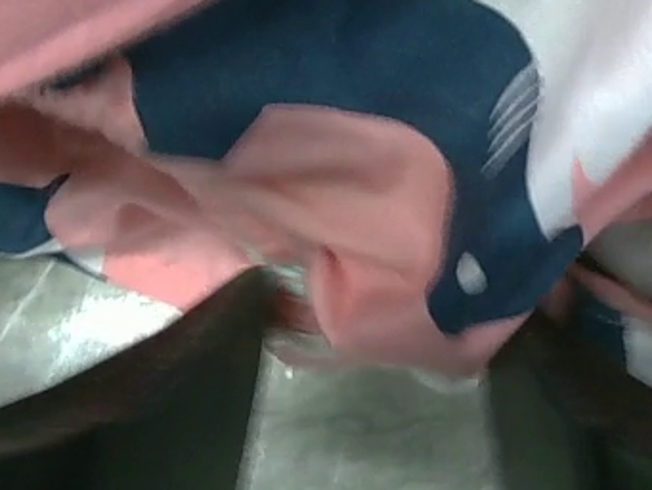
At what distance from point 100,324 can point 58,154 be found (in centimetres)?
4.5

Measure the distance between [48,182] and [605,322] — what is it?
4.51 inches

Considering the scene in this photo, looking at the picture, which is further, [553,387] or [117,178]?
[117,178]

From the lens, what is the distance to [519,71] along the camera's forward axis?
0.091 m

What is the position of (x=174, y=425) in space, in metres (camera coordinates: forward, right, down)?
(0.093, -0.018, 0.022)

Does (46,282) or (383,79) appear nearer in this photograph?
(383,79)

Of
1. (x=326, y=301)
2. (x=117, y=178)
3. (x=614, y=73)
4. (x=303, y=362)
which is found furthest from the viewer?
(x=303, y=362)

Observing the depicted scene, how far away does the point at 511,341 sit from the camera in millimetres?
110

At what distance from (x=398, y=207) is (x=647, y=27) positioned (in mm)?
39

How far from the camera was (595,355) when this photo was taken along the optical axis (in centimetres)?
9.9

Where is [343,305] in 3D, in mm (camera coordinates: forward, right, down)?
(113, 3, 9)

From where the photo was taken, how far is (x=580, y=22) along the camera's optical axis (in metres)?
0.088

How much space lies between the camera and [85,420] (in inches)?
3.17

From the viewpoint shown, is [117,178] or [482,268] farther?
[117,178]

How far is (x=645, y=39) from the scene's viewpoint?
8.5 centimetres

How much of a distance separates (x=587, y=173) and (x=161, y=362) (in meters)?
0.060

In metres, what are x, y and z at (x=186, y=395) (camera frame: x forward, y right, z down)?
(0.097, -0.017, 0.019)

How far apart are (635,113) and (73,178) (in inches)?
4.49

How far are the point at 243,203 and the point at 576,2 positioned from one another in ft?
0.182

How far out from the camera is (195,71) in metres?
0.106

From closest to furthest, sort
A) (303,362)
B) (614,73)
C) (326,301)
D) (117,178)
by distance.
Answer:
(614,73) → (326,301) → (117,178) → (303,362)

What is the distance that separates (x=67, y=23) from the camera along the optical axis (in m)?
0.095

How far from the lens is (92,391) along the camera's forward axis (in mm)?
91
